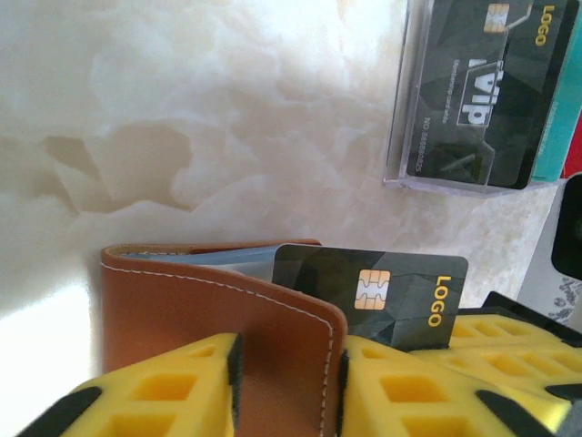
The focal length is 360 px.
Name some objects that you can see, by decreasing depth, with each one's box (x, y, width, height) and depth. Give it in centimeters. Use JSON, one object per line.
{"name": "black card", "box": [407, 0, 172, 188], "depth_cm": 16.5}
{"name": "black card", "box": [273, 244, 194, 107], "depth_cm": 9.5}

